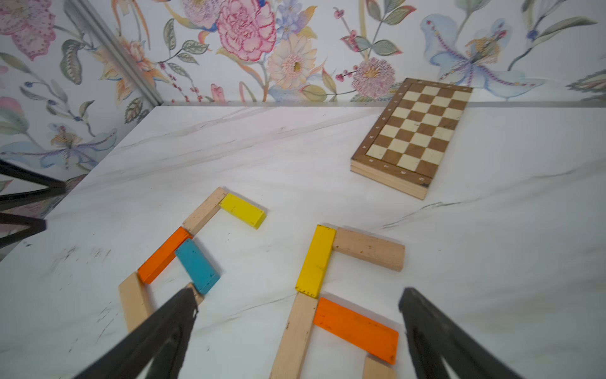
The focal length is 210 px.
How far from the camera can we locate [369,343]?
0.746ft

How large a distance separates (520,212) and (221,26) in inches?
25.25

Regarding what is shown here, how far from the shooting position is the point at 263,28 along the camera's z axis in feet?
1.55

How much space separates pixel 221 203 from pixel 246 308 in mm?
172

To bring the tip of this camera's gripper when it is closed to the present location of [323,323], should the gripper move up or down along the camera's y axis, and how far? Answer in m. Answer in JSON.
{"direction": "down", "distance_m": 0.103}

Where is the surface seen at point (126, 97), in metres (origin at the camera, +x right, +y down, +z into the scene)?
(-0.540, -0.251, 0.675)

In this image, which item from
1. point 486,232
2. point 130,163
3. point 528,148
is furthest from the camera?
point 130,163

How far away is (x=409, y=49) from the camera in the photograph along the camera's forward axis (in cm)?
42.2

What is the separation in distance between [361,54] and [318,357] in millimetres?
503

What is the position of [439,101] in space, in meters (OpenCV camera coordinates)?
(0.264, -0.136, 0.388)

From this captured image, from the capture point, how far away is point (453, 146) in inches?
14.25

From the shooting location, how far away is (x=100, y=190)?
512 mm

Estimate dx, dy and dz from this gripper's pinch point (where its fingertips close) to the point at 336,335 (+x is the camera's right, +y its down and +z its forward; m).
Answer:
(0.047, 0.118, 0.154)

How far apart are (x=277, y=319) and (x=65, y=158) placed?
70.2cm

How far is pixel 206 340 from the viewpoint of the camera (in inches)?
10.88

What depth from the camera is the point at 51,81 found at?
519mm

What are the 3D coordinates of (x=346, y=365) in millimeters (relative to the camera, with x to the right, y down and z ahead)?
(56, 188, 232)

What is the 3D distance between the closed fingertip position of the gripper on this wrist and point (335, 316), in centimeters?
18.6

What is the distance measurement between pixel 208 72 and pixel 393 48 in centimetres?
48.0

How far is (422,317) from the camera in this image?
0.08 m

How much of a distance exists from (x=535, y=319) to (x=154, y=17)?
33.53 inches

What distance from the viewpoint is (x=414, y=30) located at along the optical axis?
40.0 centimetres

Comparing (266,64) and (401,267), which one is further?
(266,64)

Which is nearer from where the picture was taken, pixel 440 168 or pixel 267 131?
pixel 440 168

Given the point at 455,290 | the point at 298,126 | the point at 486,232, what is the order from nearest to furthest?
the point at 455,290
the point at 486,232
the point at 298,126

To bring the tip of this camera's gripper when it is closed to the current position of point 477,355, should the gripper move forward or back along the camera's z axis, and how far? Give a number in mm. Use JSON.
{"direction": "back", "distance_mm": 34}
